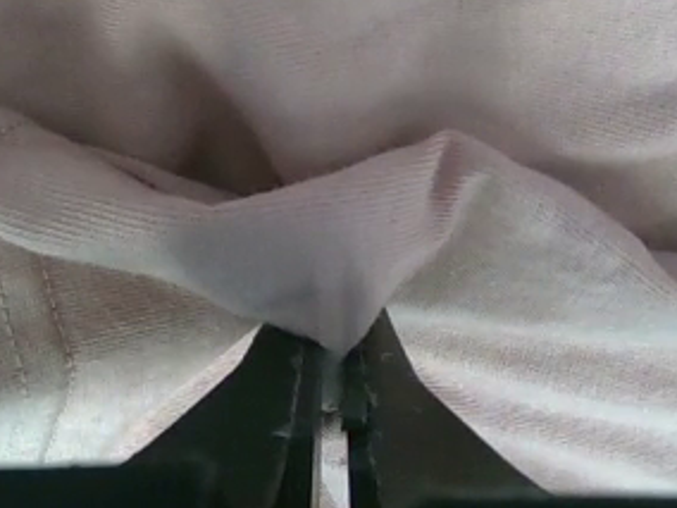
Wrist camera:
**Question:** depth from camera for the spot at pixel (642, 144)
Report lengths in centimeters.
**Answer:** 11.6cm.

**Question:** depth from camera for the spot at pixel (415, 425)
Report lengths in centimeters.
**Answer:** 9.5cm.

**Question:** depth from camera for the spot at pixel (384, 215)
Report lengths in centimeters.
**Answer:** 12.1cm.

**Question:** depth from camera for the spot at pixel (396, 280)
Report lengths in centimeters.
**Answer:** 12.4cm.

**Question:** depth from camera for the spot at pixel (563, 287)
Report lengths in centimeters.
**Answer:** 12.7cm.

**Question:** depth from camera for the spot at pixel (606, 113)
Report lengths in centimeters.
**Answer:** 11.3cm.

